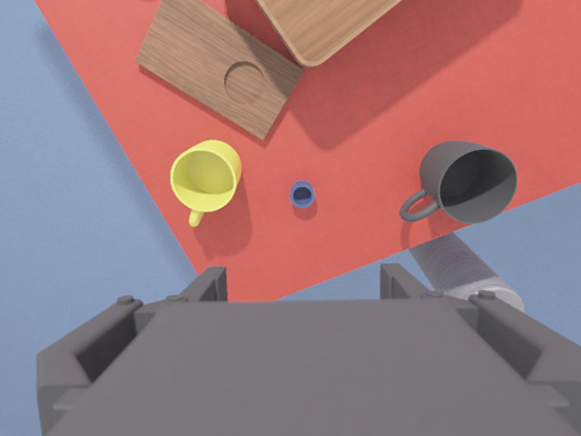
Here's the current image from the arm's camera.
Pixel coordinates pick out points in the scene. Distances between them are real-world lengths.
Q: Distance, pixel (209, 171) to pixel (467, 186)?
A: 321 millimeters.
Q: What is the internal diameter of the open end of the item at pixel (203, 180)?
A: 67 millimeters.
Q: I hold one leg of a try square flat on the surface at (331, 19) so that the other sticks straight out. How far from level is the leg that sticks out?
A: 90 deg.
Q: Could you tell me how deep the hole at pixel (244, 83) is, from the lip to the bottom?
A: 5 millimeters.
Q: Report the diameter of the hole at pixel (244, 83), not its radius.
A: 46 millimeters.
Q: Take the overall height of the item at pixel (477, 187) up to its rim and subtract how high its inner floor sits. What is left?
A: 76 millimeters.
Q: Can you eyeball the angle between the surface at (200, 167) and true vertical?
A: 90 deg.
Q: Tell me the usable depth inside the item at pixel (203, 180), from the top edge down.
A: 57 millimeters.
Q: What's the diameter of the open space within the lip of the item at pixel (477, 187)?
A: 79 millimeters.
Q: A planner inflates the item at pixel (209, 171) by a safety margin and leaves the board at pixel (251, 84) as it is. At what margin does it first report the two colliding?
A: 28 millimeters.
